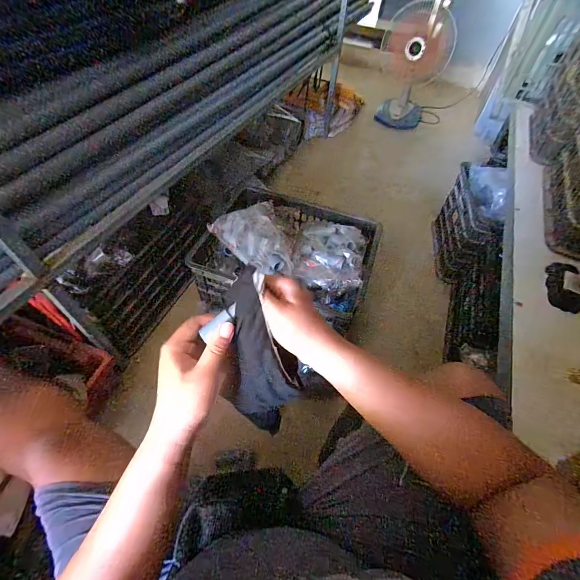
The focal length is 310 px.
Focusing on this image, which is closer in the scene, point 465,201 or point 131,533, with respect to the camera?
point 131,533

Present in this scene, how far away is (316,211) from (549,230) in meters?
0.592

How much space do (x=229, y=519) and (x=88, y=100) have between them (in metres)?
0.773

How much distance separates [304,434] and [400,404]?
0.591ft

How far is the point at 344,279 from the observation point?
2.641 feet

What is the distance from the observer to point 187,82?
754mm

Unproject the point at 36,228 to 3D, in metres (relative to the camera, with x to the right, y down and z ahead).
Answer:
(-0.449, -0.110, 0.555)

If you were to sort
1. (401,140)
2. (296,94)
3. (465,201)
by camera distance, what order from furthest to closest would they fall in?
1. (401,140)
2. (296,94)
3. (465,201)

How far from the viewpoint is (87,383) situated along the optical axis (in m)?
0.754

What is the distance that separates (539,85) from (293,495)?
143.5cm

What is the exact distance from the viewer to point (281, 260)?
31.58 inches

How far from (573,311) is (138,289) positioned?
971 millimetres

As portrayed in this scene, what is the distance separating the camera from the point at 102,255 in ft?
2.501

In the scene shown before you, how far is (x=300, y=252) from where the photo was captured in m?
0.874

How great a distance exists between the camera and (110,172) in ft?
2.123

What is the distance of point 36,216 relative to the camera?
0.551 m

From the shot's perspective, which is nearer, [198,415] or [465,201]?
[198,415]

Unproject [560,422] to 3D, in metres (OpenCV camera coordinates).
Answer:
(0.407, 0.199, 0.472)

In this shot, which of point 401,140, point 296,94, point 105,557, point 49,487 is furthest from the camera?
point 401,140

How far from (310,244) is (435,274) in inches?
24.70

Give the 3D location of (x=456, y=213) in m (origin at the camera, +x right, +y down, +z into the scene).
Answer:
(0.600, -0.275, 1.126)

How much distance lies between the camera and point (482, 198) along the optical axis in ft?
3.521

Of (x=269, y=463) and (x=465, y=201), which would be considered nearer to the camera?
(x=269, y=463)
